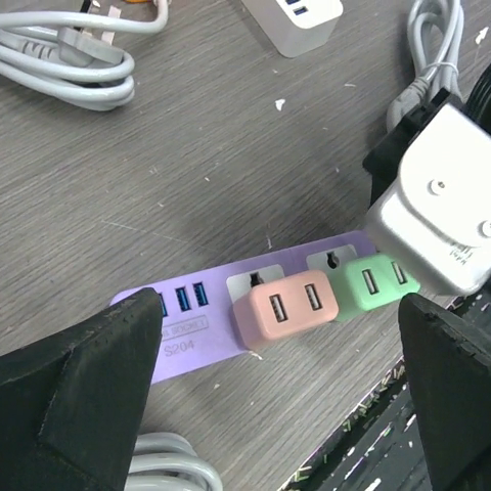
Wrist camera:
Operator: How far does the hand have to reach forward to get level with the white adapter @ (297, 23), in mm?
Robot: 233 mm.
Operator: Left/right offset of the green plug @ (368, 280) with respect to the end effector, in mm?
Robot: Just about 43 mm to the right.
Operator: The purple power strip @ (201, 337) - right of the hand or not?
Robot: no
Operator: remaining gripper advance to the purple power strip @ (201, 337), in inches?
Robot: 1.1 in ahead.
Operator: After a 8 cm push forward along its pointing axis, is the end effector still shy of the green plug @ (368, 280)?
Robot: no
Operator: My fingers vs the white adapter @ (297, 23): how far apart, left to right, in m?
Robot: Roughly 0.010 m to the right for the white adapter @ (297, 23).
